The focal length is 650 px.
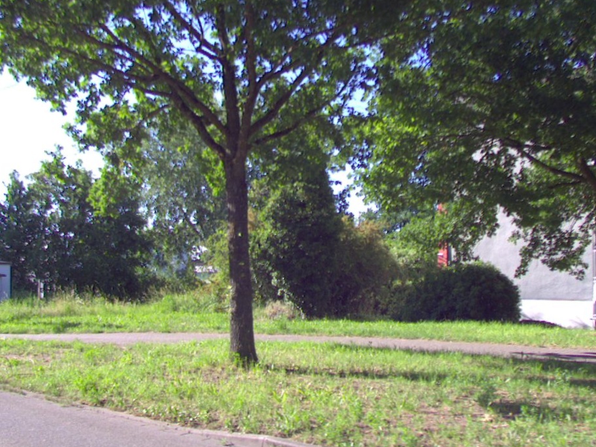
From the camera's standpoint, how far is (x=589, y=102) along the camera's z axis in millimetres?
11961

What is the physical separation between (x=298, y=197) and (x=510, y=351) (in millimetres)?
10856

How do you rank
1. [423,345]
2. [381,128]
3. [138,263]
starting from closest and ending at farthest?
[423,345], [381,128], [138,263]

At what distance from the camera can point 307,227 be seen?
2145 cm

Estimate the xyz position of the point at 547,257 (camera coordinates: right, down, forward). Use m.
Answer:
(7.47, 1.03, 20.21)

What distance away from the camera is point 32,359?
11.1 metres

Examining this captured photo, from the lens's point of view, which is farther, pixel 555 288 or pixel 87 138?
pixel 555 288

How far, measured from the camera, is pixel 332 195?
879 inches

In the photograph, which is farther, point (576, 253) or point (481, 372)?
point (576, 253)

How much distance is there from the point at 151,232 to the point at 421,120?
3537cm

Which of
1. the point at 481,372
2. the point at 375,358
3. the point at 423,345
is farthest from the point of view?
the point at 423,345

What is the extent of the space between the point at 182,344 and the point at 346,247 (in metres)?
10.7

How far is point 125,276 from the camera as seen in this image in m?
42.3

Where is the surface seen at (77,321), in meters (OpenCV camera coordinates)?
(-7.00, 3.02, 20.11)

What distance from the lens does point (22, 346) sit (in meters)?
13.4

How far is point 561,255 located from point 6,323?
16980 mm

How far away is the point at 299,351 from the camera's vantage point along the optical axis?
11937 mm

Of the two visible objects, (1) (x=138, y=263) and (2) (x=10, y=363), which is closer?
(2) (x=10, y=363)

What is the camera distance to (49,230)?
4019 cm

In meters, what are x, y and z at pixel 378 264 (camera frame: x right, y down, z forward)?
(3.30, 1.69, 27.43)

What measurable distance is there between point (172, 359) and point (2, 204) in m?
36.0

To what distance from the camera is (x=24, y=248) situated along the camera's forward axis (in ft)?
128

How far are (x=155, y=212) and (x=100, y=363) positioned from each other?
38444 millimetres
